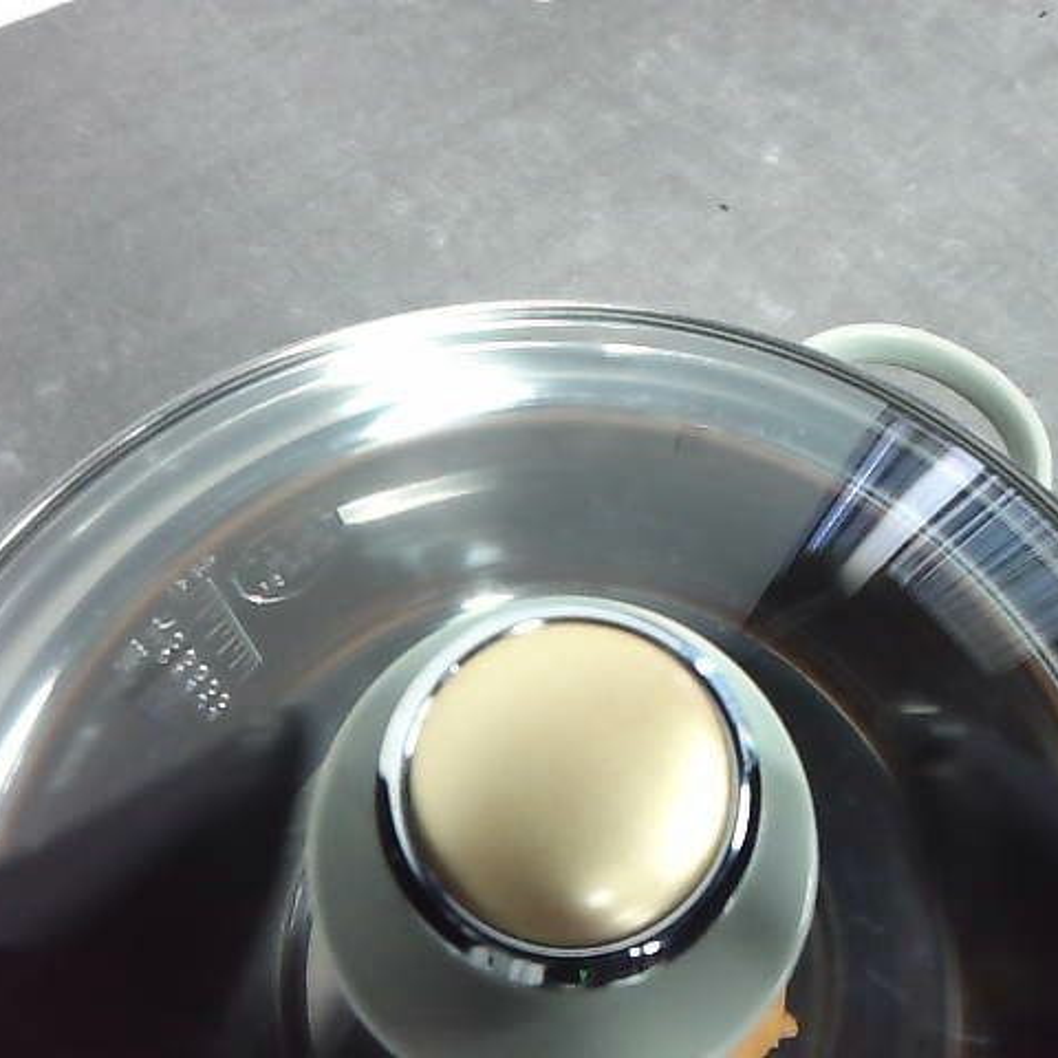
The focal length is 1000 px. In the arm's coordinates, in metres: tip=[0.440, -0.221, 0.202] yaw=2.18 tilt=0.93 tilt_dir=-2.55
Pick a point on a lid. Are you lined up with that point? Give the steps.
Lid: at (404, 474)
Going straight down, the gripper lands at: (599, 732)
Error right in the image ~ -0.043 m
Error up in the image ~ 0.082 m
Image right, in the arm's axes = (cos(yaw), sin(yaw)) = (cos(2.18), sin(2.18)) = (-0.572, 0.820)
Image up, in the arm's axes = (-sin(yaw), cos(yaw)) = (-0.820, -0.572)
Move = error right * image right + error up * image up = -0.043 * (-0.572, 0.820) + 0.082 * (-0.820, -0.572) = (-0.043, -0.082) m
New position = tip + move = (0.440, -0.221) + (-0.043, -0.082) = (0.397, -0.303) m
Distance to move = sqrt((-0.043)**2 + (-0.082)**2) = 0.093 m
Lined up (within 0.02 m)? 0.093 >= 0.02, so no
